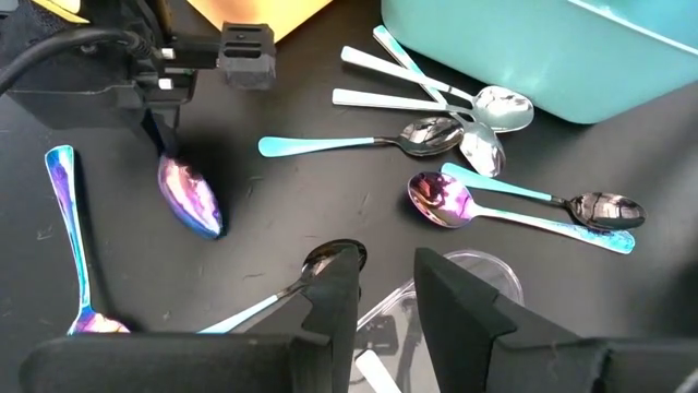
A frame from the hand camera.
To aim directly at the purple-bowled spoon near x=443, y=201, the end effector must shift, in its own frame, down.
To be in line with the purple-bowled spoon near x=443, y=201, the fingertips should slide 2.3 inches right.
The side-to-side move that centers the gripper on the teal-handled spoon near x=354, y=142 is 0.3 inches left.
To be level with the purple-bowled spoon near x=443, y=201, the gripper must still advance 6.1 inches.
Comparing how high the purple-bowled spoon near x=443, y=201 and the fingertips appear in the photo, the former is higher.
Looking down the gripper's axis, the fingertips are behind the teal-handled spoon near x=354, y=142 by 7.9 inches.
